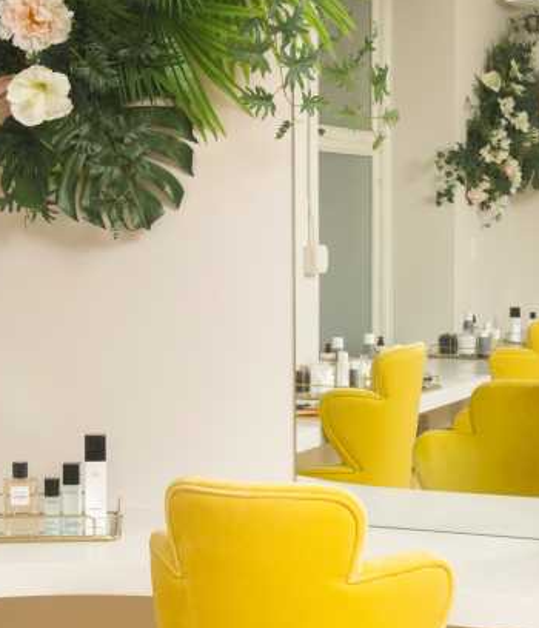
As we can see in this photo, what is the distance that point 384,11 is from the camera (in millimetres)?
3020

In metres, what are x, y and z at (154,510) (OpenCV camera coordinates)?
(-0.26, 0.45, 3.34)

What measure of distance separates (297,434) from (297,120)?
689 millimetres

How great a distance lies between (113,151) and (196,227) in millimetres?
276

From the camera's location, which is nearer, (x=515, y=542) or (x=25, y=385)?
(x=515, y=542)

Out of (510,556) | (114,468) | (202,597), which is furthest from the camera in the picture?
(114,468)

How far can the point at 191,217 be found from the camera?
3.26 m

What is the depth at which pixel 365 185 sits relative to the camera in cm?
308

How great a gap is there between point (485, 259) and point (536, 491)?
1.59 ft

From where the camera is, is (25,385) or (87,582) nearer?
(87,582)

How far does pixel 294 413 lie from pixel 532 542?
0.60m

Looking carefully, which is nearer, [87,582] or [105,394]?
[87,582]

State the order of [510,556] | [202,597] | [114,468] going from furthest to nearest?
[114,468] > [510,556] > [202,597]

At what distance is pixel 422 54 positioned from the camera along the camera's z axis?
300cm

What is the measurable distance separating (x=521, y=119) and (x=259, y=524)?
3.83 ft

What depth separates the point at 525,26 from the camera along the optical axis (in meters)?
2.86

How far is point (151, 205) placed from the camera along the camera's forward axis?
10.6 feet

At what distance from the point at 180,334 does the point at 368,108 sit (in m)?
0.68

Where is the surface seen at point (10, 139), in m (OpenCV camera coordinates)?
(-0.56, -0.38, 3.15)

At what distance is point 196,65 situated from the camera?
10.0 feet

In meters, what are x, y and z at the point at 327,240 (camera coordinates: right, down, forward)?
(0.13, -0.16, 3.12)

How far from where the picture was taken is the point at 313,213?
10.3ft

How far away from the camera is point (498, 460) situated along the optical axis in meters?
2.96
